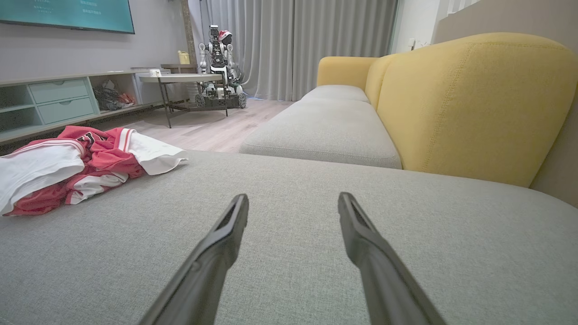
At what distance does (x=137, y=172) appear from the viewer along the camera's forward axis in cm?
43.2

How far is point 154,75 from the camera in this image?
199.9 centimetres

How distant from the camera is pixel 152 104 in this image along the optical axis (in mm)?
2420

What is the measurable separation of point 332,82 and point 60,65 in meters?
2.66

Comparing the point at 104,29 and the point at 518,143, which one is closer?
the point at 518,143

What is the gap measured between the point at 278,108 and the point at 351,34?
4.980ft

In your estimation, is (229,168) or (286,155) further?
(286,155)

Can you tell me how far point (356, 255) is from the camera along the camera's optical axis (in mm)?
81

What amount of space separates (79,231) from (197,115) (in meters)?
2.55

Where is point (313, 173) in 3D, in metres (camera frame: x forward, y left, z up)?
(0.452, -0.049, -0.022)

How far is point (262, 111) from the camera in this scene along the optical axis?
290.8 centimetres

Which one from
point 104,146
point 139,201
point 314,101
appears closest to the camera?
point 139,201

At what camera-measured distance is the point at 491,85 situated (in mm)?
478

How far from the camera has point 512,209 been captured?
0.36 meters

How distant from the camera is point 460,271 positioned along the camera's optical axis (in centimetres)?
24.7

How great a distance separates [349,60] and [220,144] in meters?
1.75

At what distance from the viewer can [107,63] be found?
7.470 feet

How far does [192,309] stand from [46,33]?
286.8 centimetres

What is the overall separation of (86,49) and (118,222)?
270.9 centimetres

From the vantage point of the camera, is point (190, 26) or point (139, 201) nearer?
point (139, 201)

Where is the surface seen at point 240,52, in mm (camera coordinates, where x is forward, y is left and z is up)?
(3669, 797, 1811)

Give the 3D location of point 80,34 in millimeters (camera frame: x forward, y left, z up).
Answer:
(1998, 1960, 1209)

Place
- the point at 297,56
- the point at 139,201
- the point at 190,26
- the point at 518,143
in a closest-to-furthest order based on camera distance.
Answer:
the point at 139,201, the point at 518,143, the point at 190,26, the point at 297,56
